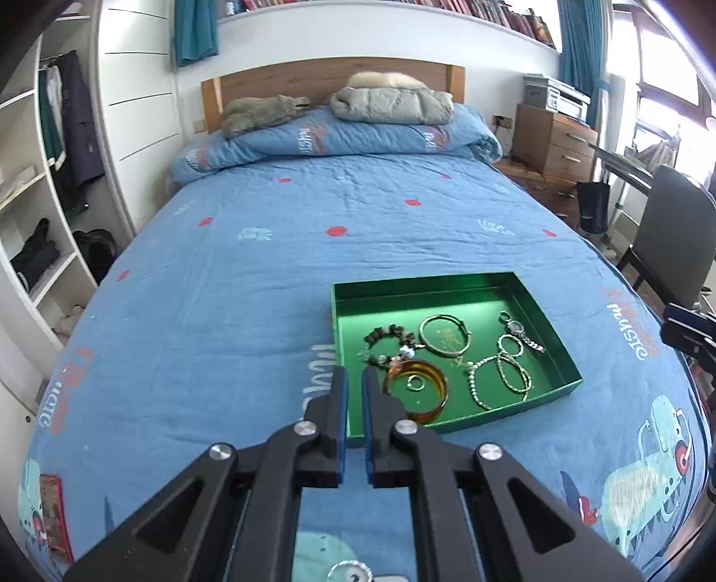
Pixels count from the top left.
does the camera sit more than 600 mm from the surface at [236, 93]
Answer yes or no. yes
does the camera sit more than 500 mm from the surface at [130, 206]
Answer yes or no. yes
does the camera sit more than 600 mm from the surface at [157, 424]
Answer yes or no. no
does the camera sit more than 200 mm from the surface at [460, 315]
Answer yes or no. yes
does the camera sit more than 610 mm from the surface at [419, 271]
Answer yes or no. no
